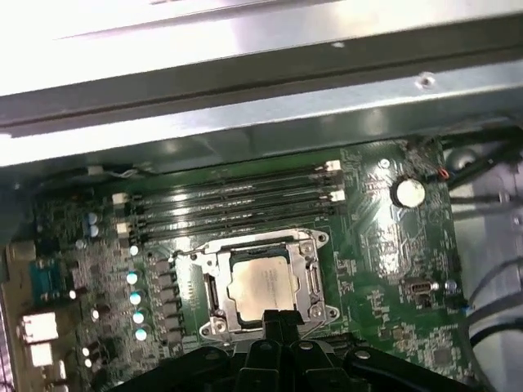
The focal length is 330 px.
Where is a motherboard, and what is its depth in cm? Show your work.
Location: (151, 269)
Opposite edges: (20, 273), (457, 259)
Span in the image = sqrt((457 - 20)^2 + (273 - 259)^2) = 437 px
Real span ≈ 31.0 cm
Distance = focal length * real span / span in the image = 330 * 31.0 / 437 = 23.4 cm
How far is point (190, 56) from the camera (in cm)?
25.7
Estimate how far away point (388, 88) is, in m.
0.09
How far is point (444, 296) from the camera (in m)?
0.24
